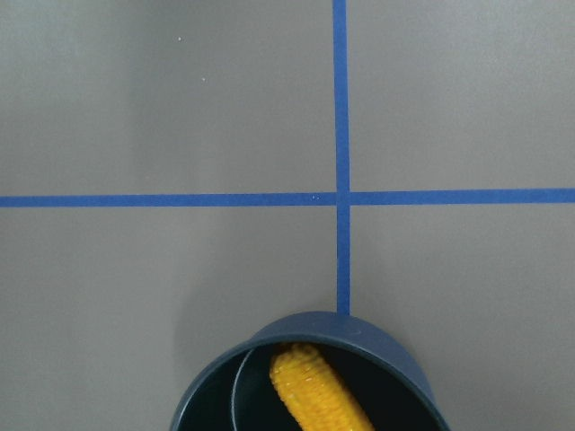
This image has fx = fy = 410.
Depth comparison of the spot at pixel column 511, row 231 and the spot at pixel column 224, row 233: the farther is the spot at pixel column 224, row 233.
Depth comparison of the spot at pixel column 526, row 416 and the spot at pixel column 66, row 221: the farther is the spot at pixel column 66, row 221.
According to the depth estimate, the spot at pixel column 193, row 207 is 338 mm from the camera.
